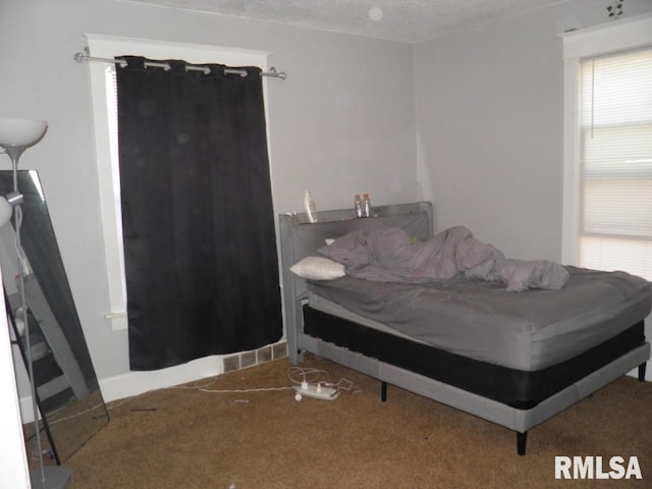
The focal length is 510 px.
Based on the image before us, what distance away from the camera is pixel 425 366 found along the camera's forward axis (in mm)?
2799

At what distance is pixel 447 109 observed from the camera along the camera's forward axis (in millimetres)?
4340

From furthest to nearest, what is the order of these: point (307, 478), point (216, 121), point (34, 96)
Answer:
point (216, 121) → point (34, 96) → point (307, 478)

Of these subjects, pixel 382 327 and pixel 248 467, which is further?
pixel 382 327

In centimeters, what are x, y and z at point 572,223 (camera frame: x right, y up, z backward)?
(174, 15, -363)

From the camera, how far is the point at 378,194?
14.5 feet

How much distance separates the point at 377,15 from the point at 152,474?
127 inches

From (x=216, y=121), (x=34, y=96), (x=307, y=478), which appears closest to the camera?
(x=307, y=478)

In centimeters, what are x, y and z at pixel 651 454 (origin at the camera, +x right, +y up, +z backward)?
(152, -98, -239)

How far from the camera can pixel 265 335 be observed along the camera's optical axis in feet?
12.0

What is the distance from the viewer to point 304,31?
3.87m

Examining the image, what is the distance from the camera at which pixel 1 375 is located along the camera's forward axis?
91cm

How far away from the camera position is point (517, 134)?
153 inches

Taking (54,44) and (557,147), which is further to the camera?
(557,147)

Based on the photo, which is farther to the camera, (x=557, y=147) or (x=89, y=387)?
(x=557, y=147)

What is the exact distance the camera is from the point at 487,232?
4.18 metres

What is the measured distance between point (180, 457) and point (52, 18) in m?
2.49

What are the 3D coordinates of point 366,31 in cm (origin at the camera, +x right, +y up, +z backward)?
(32, 169, -408)

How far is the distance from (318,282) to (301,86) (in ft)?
4.93

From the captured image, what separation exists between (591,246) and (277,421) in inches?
95.9

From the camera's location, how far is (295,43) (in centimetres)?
383

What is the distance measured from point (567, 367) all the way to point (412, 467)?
2.98 ft

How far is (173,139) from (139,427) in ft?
5.68
